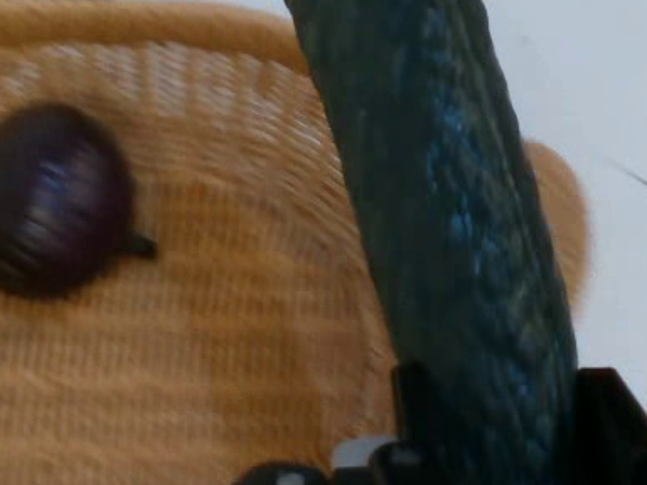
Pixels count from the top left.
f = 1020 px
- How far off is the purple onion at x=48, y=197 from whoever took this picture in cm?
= 39.9
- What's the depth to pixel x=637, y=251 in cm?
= 47.9
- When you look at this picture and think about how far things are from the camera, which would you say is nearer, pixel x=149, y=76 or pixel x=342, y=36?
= pixel x=342, y=36
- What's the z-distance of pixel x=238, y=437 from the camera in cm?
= 41.9
